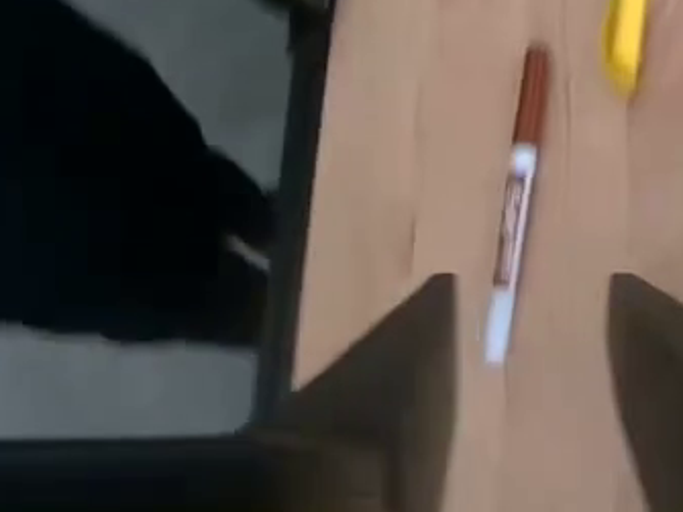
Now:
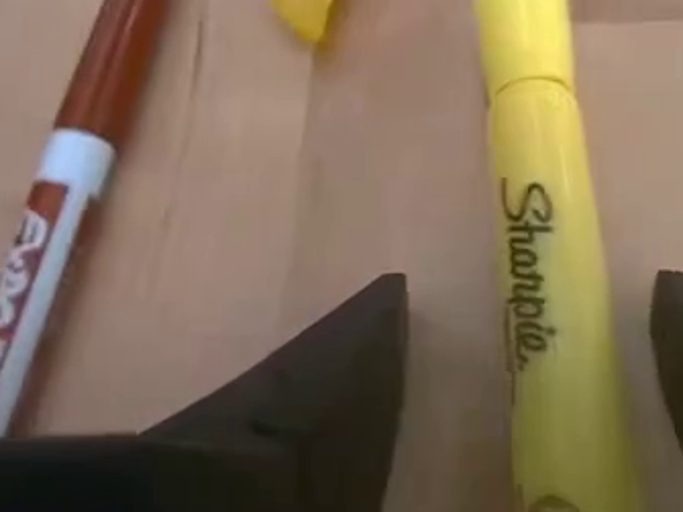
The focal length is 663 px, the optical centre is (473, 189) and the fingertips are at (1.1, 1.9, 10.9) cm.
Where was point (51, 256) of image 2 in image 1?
[523, 206]
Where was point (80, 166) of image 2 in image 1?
[528, 161]
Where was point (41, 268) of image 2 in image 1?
[520, 212]
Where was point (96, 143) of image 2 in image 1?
[531, 147]
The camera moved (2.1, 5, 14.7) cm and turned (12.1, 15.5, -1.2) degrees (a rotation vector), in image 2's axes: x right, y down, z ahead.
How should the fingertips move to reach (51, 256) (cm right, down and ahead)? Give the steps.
Same point in image 1: (523, 206)
Lens distortion: small
Corrected for the turn = (523, 206) rotated by (-12.1, -15.5, 1.2) degrees = (338, 351)
Parallax in x = 338 - 51 = 287 px
Pixels from centre = 338 - 473 = -135 px
Depth = (focal length × move right - pixels from centre × move ahead) / parallax = (663 × 2.1 - (-135) × 14.7) / 287 = (1392.3 - (-1984.5)) / 287 = 3376.8 / 287 = 11.8 cm
Right of the camera = (x - centre x) × depth / focal length = (51 - 473) × 11.8 / 663 = -7.5 cm
Down from the camera = (y - centre y) × depth / focal length = (256 - 189) × 11.8 / 663 = 1.2 cm
Offset = (right, down, depth) - fingertips = (-7.5, 1.2, 11.8) - (1.1, 1.9, 10.9) = (-8.6, -0.7, 0.9) cm
Is that point where the fingertips would close? no
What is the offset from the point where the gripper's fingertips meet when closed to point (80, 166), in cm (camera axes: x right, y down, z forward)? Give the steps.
Same point in image 1: (528, 161)
Lens distortion: small
Corrected for the turn = (528, 161) rotated by (-12.1, -15.5, 1.2) degrees = (345, 303)
Parallax in x = 345 - 80 = 265 px
Pixels from centre = 345 - 473 = -128 px
Depth = (focal length × move right - pixels from centre × move ahead) / parallax = (663 × 2.1 - (-128) × 14.7) / 265 = (1392.3 - (-1881.6)) / 265 = 3273.9 / 265 = 12.4 cm
Right of the camera = (x - centre x) × depth / focal length = (80 - 473) × 12.4 / 663 = -7.4 cm
Down from the camera = (y - centre y) × depth / focal length = (166 - 189) × 12.4 / 663 = -0.4 cm
Offset = (right, down, depth) - fingertips = (-7.4, -0.4, 12.4) - (1.1, 1.9, 10.9) = (-8.5, -2.3, 1.5) cm
Is that point where the fingertips would close? no
